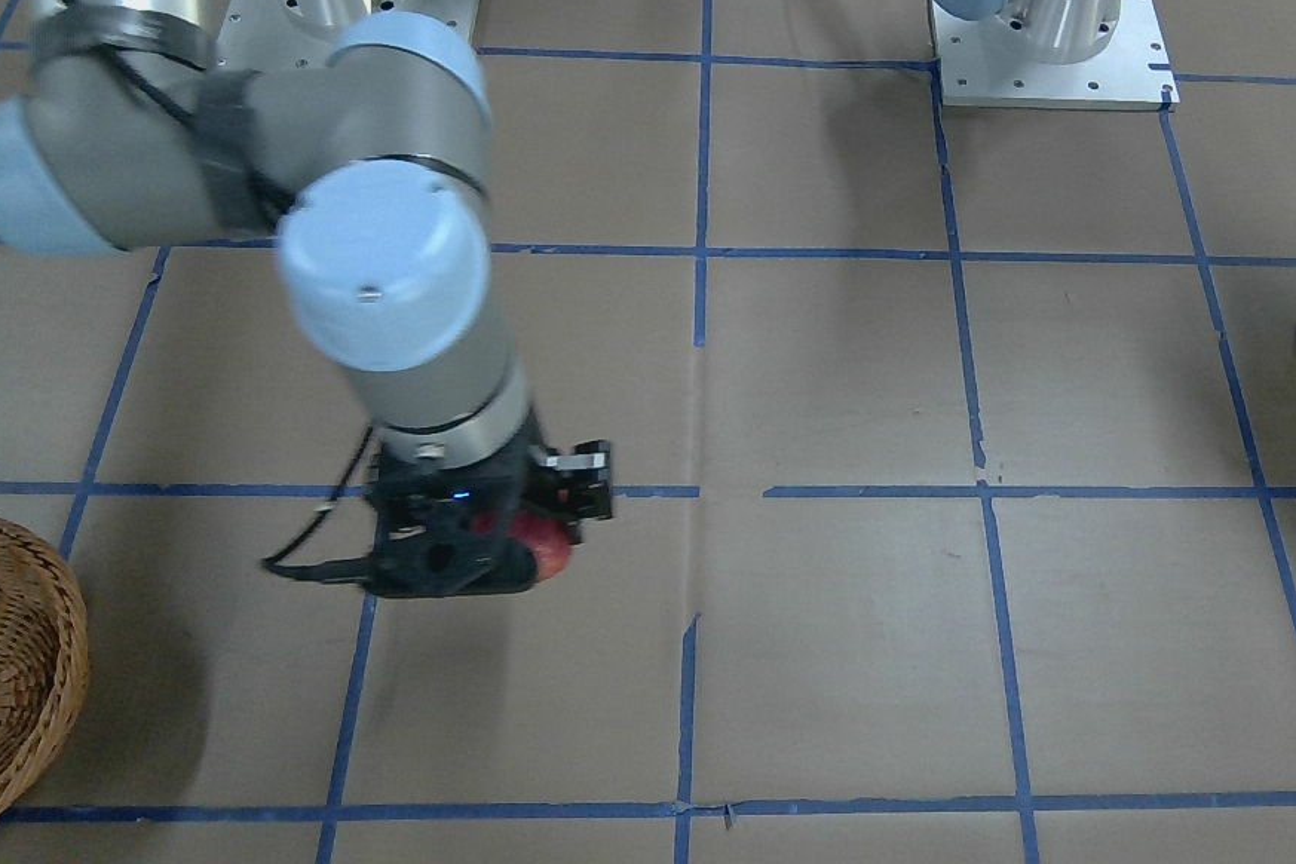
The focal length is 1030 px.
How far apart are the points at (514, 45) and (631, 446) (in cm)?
48.2
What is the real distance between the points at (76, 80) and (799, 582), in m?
0.58
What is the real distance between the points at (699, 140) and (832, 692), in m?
0.54
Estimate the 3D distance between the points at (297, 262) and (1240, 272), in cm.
85.8
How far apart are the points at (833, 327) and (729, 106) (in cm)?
27.5
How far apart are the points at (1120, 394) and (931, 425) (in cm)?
17.2
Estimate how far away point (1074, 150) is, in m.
1.05
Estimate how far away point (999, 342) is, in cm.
93.9
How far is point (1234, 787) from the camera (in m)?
0.76
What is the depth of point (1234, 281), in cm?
98.3
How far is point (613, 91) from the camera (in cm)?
105.9
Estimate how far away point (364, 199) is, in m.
0.42
